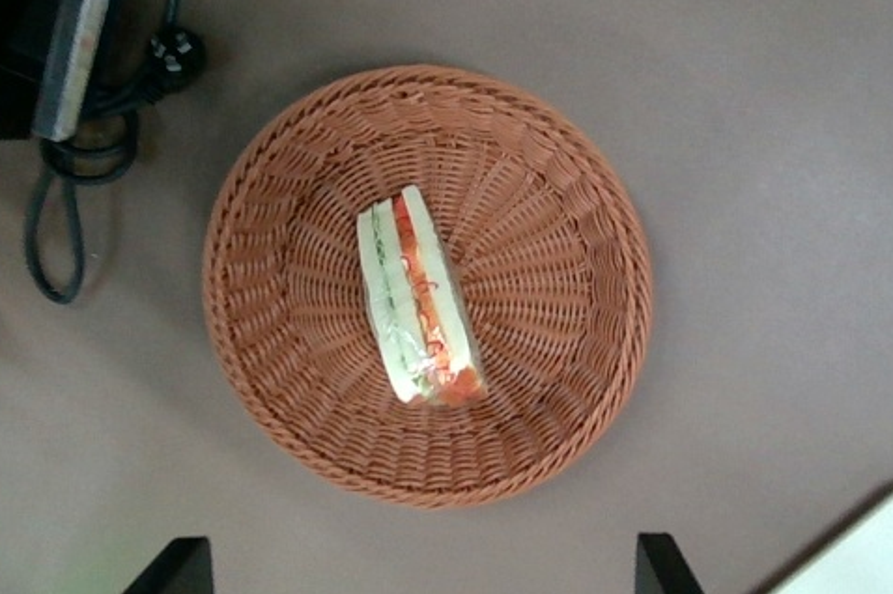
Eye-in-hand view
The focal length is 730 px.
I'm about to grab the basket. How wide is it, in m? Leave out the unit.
0.287
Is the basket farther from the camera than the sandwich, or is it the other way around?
basket
